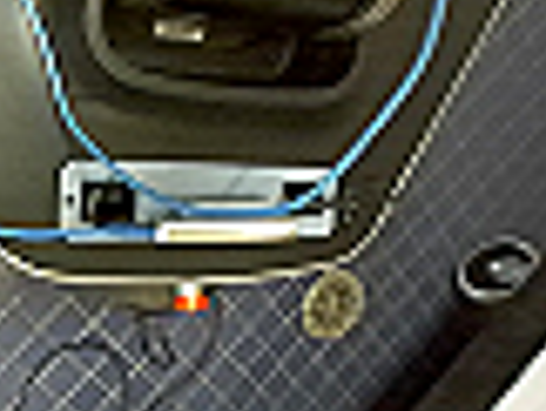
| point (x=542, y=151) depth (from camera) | 47.0 in |
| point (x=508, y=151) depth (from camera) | 44.9 in |
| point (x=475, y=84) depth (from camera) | 41.3 in |
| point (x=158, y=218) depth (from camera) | 15.5 in |
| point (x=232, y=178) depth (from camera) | 16.9 in |
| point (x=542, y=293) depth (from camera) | 38.0 in |
